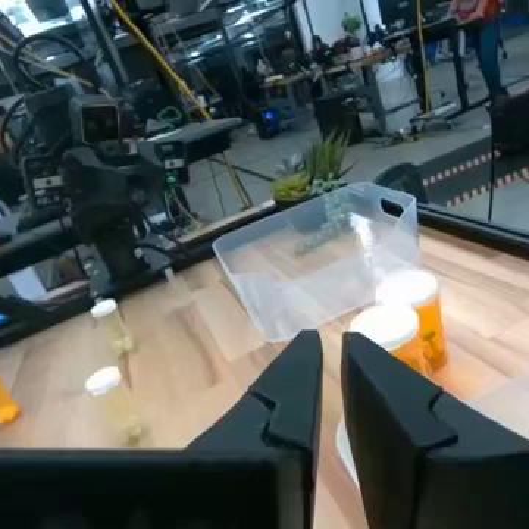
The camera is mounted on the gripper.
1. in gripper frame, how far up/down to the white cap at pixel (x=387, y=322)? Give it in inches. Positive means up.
-3.5
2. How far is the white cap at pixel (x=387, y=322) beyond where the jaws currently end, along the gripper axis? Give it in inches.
7.2
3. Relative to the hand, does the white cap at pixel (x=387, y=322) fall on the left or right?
right
